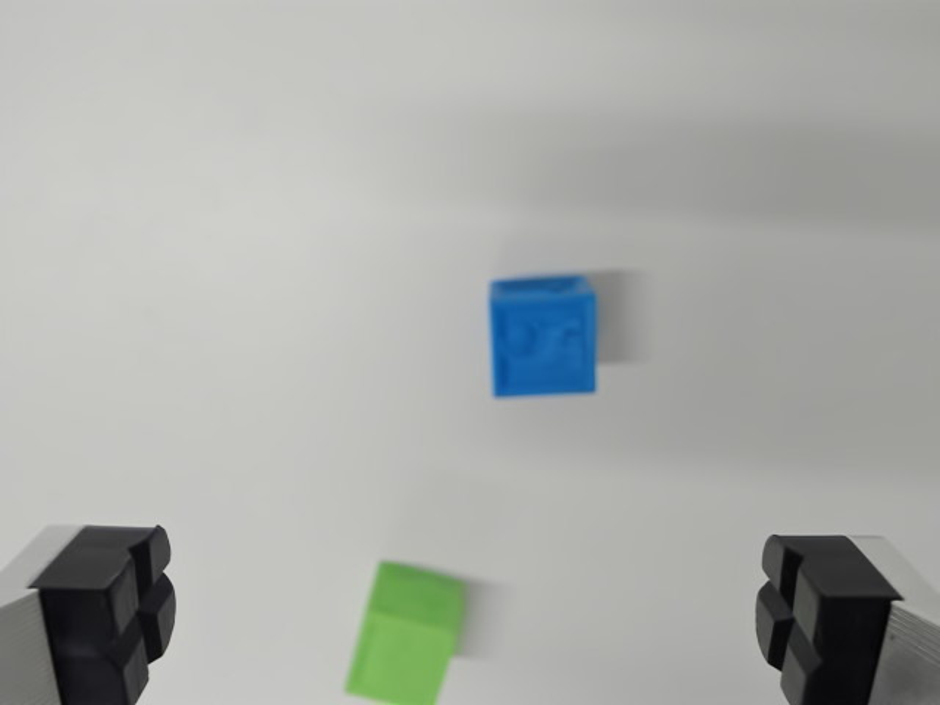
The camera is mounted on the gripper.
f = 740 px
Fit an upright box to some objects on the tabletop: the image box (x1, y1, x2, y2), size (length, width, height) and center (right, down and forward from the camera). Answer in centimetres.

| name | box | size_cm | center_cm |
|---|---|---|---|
| blue cube | [491, 276, 596, 397] | [5.5, 5.2, 5.2] | [3.8, -1.1, 40.4] |

